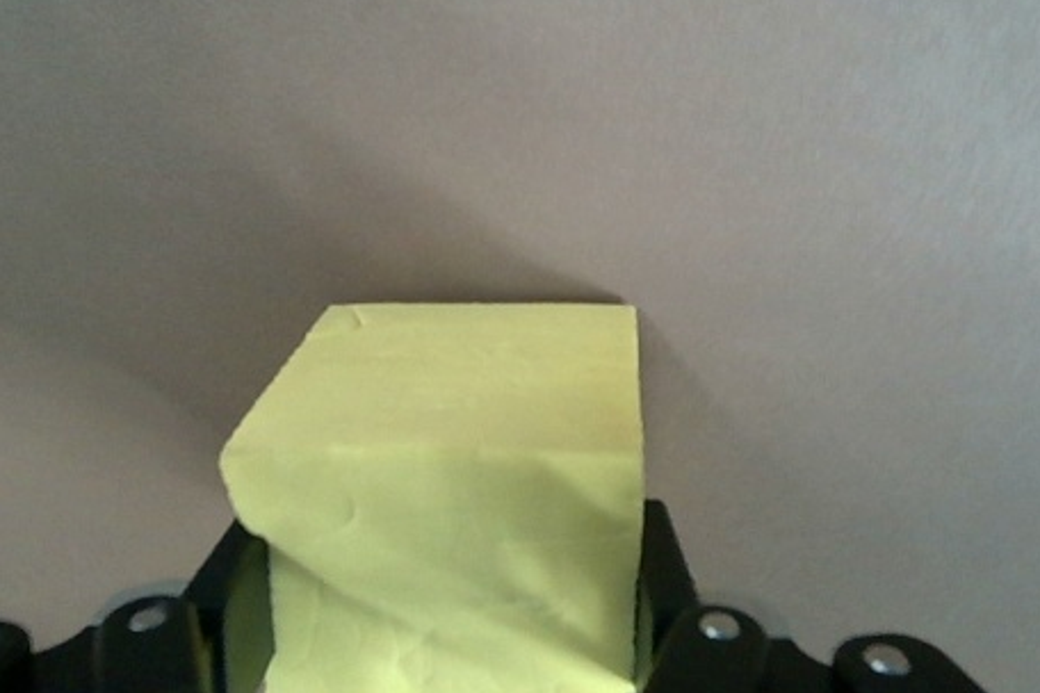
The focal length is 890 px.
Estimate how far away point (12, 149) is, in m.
0.187
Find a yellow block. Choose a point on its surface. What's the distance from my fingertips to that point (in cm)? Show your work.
Where the fingertips would meet: at (458, 567), depth ≈ 16.4 cm
Yellow block: at (432, 468), depth ≈ 12.7 cm
Forward = object depth - fingertip depth = 12.7 - 16.4 = -3.7 cm
Right of the fingertips ≈ -0.1 cm
Down from the fingertips ≈ -2.9 cm
Distance = √(forward² + right² + down²) = √((-3.7)² + (-0.1)² + (-2.9)²) = 4.7 cm
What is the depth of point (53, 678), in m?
0.109
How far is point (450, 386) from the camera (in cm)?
14.5
